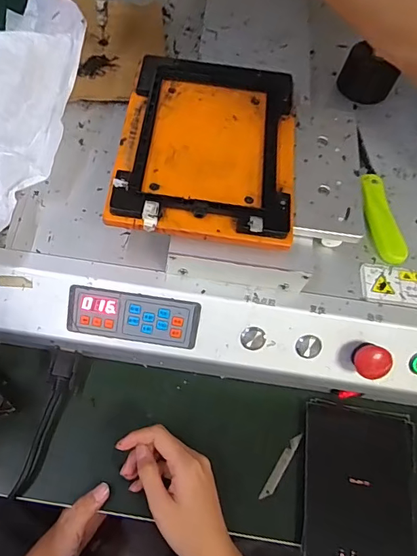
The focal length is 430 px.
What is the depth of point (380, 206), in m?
0.408
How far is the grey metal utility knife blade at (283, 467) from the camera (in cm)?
42.7
